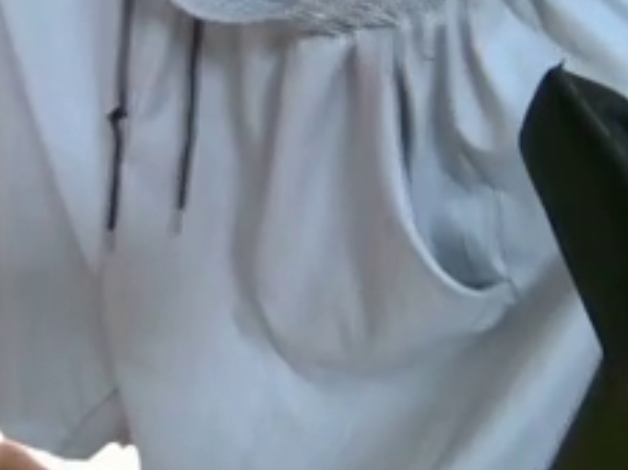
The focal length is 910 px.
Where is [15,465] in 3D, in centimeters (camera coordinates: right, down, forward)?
(-38.4, 29.7, 114.1)

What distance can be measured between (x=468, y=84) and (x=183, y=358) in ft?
1.04

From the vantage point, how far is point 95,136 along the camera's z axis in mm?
539

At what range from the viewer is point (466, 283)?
1.427 ft

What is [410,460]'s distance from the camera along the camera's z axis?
508 millimetres

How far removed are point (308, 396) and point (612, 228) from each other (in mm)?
450

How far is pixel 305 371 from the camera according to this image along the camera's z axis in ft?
1.86

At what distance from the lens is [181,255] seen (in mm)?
565

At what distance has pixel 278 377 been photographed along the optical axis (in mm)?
584

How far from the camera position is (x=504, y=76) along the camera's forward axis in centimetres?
36.1

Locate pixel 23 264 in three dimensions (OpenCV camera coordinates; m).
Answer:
(-0.206, 0.021, 0.622)

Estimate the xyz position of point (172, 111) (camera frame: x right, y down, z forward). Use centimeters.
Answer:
(-7.9, -6.9, 49.6)

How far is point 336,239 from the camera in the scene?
45.6 centimetres

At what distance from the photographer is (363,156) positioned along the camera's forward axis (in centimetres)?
41.1

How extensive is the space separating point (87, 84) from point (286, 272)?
0.16 metres

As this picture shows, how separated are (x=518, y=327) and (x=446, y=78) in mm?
128
